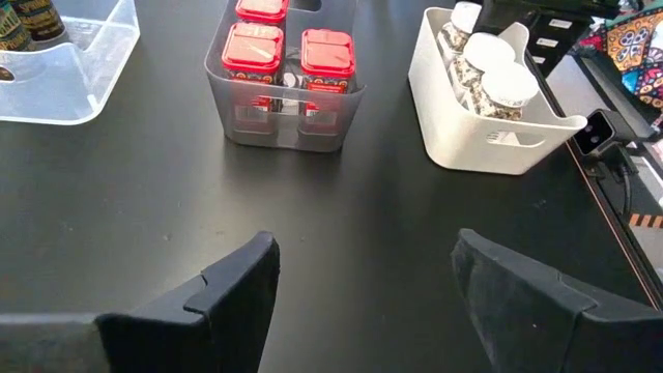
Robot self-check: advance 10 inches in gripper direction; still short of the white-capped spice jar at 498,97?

Nope.

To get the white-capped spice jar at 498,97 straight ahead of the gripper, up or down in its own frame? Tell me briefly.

Move up.

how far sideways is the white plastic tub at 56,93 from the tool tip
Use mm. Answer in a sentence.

Laterally, the white plastic tub at 56,93 lies away from the gripper tips by 252 millimetres to the left.

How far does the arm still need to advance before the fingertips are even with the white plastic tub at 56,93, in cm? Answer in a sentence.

The approach-axis offset between the TCP and the white plastic tub at 56,93 is 20.2 centimetres.

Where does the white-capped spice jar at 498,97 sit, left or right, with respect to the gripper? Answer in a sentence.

Compared with the jaws, the white-capped spice jar at 498,97 is off to the right.

